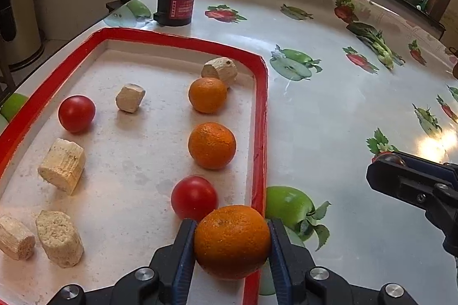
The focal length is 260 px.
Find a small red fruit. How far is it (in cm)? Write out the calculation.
Pixel: (194, 197)
Edges: (175, 212), (211, 184)
Size in pixels = √((211 - 175)² + (212 - 184)²) = 46 px
Actual size ≈ 2.9 cm
Distance from the camera = focal length · actual size / size in pixels = 260 · 2.9 / 46 = 16.4 cm
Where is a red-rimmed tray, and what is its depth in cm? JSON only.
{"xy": [33, 113], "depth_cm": 17.2}
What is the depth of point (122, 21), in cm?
31.1
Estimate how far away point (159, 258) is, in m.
0.089
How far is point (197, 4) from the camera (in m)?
0.420
